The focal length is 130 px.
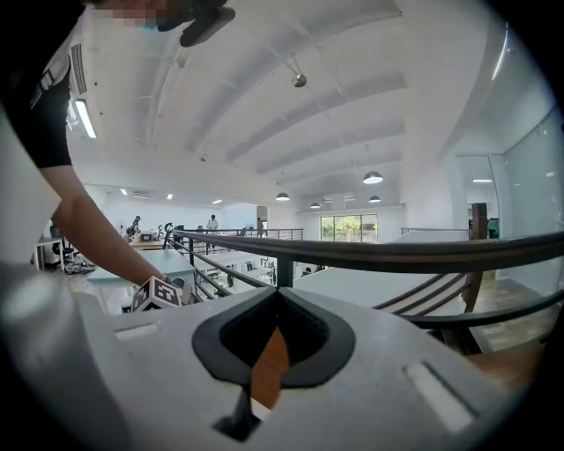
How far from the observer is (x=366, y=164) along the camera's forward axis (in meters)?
3.89

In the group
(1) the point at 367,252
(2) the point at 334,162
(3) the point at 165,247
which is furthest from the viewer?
(2) the point at 334,162

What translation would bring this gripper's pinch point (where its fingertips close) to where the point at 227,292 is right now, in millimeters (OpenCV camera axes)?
(-362, 448, 750)

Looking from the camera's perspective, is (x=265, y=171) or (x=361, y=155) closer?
(x=361, y=155)

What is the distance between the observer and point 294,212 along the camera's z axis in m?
5.81

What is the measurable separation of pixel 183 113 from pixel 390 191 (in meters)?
7.13

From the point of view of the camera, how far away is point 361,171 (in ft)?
14.01

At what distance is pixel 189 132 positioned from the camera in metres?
2.69

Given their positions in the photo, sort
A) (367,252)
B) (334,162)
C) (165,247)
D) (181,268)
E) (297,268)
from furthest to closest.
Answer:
(297,268)
(334,162)
(165,247)
(181,268)
(367,252)

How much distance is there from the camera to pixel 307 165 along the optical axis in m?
4.50

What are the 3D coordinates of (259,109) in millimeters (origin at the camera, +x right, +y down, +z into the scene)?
(-435, -2475, 2399)

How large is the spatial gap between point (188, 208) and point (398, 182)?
8.55 meters

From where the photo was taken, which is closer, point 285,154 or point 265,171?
point 285,154

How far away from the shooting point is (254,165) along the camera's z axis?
4852 millimetres

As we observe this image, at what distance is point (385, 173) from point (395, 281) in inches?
186.00

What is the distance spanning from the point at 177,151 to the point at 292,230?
5.13 meters

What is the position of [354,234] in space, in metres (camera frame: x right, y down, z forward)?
(3.116, 0.522, 5.073)

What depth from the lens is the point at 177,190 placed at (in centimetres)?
365.7

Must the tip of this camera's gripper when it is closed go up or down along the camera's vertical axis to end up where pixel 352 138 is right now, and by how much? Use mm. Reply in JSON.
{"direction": "up", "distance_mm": 2366}

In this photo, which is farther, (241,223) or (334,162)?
(241,223)

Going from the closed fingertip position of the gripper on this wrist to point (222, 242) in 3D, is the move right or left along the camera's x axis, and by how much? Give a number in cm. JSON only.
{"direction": "left", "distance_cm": 36.8}

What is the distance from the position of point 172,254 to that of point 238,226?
3.99m

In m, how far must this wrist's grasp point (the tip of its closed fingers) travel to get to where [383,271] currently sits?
0.37

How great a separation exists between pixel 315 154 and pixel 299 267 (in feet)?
20.67

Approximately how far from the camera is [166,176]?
3.36 m

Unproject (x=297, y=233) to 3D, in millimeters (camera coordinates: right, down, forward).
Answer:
(784, 510, 5740)

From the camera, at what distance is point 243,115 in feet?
8.32
